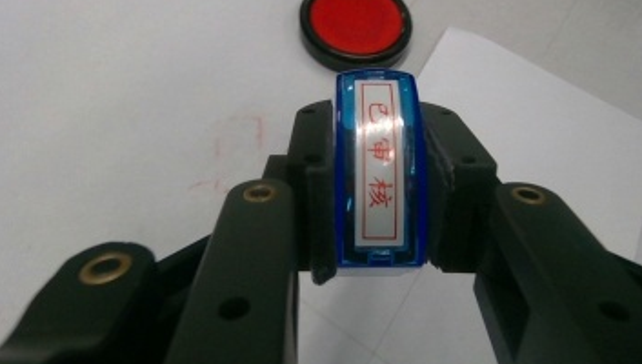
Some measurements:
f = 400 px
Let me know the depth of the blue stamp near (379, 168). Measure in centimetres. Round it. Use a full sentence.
In this image, the depth of the blue stamp near (379, 168) is roughly 10 centimetres.
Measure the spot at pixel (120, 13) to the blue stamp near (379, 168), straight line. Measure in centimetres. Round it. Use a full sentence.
The straight-line distance between the spot at pixel (120, 13) and the blue stamp near (379, 168) is 22 centimetres.
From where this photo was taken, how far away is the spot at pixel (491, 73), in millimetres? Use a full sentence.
The spot at pixel (491, 73) is at a depth of 239 millimetres.
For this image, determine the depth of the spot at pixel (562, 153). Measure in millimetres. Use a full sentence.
Measured from the camera, the spot at pixel (562, 153) is 220 millimetres away.
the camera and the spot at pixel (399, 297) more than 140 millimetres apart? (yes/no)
yes
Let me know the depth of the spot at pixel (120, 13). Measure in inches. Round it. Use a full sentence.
The spot at pixel (120, 13) appears at a camera distance of 10 inches.
